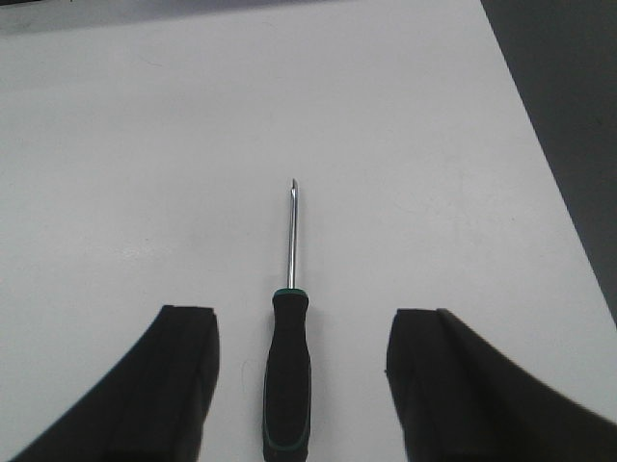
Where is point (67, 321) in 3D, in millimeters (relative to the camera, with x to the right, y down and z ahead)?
(-174, 78, 347)

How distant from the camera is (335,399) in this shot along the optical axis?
11.89 inches

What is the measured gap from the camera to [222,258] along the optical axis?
1.189ft

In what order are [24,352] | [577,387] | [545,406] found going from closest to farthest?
1. [545,406]
2. [577,387]
3. [24,352]

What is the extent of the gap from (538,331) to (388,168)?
0.162 meters

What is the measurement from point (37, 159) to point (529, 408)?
463 millimetres

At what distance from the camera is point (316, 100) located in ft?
1.443

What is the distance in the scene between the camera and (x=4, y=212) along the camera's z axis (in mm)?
406

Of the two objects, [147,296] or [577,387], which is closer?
[577,387]

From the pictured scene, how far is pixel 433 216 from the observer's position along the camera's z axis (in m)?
0.365

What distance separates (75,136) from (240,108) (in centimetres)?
15.4

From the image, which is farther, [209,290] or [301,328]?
[209,290]

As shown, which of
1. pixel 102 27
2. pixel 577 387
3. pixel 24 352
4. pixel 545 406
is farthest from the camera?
pixel 102 27

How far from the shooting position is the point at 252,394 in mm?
309

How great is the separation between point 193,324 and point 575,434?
0.071 metres

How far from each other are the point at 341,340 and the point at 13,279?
256 mm

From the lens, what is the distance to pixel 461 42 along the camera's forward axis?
0.462m

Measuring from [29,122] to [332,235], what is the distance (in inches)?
12.49

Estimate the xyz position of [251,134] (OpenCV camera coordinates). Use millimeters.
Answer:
(-51, -72, 426)

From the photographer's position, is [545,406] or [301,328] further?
[301,328]

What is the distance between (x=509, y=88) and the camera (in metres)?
0.426

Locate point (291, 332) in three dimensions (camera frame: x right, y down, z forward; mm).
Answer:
(-11, 73, 296)

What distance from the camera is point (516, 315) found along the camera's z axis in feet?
1.048
